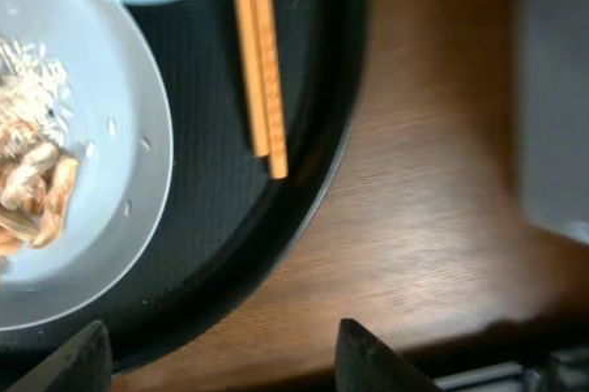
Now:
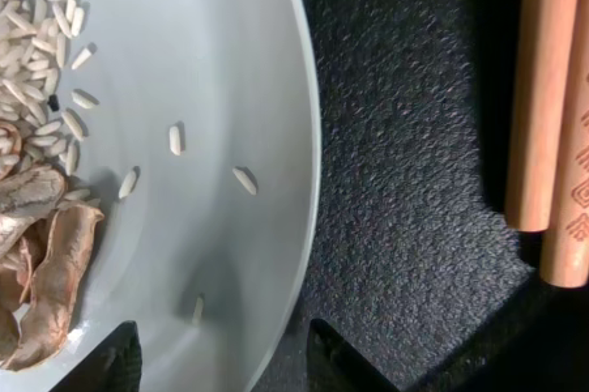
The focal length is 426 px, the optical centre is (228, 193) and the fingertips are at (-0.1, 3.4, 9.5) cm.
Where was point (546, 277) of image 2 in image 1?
[272, 175]
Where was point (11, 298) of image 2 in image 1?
[32, 214]
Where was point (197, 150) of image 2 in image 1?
[122, 131]
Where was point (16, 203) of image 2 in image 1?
[36, 160]
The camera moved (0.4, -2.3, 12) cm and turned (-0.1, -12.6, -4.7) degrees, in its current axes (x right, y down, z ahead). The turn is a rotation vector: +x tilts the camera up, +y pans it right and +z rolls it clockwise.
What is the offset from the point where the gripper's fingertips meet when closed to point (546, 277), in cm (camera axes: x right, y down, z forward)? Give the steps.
Match in image 1: (272, 175)
Lens distortion: small
Corrected for the turn = (272, 175) rotated by (0.1, 12.6, 4.7) degrees = (372, 181)
Shift in x = 372 - 546 = -174 px
Pixels from centre = 372 - 228 = 144 px
Depth = (focal length · move right - pixels from centre · move ahead) / shift = (426 · 0.4 - 144 · 12) / (-174) = (170.4 - 1728) / (-174) = -1557.6 / (-174) = 9.0 cm
Right of the camera = (x - centre x) · depth / focal length = (546 - 228) · 9.0 / 426 = 6.7 cm
Down from the camera = (y - centre y) · depth / focal length = (277 - 193) · 9.0 / 426 = 1.8 cm
From the fingertips = (right, down, depth) - fingertips = (6.7, 1.8, 9.0) - (-0.1, 3.4, 9.5) = (6.8, -1.6, -0.5) cm
Would the fingertips close on that exact spot? no
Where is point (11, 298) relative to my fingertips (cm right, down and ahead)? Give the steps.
Match in image 1: (32, 214)
Lens distortion: small
Corrected for the turn = (32, 214) rotated by (0.1, 12.6, 4.7) degrees = (136, 200)
Shift in x = 136 - 11 = 125 px
Pixels from centre = 136 - 228 = -92 px
Depth = (focal length · move right - pixels from centre · move ahead) / shift = (426 · 0.4 - (-92) · 12) / 125 = (170.4 - (-1104)) / 125 = 1274.4 / 125 = 10.2 cm
Right of the camera = (x - centre x) · depth / focal length = (11 - 228) · 10.2 / 426 = -5.2 cm
Down from the camera = (y - centre y) · depth / focal length = (298 - 193) · 10.2 / 426 = 2.5 cm
From the fingertips = (right, down, depth) - fingertips = (-5.2, 2.5, 10.2) - (-0.1, 3.4, 9.5) = (-5.1, -0.9, 0.7) cm
Would the fingertips close on that exact spot? no
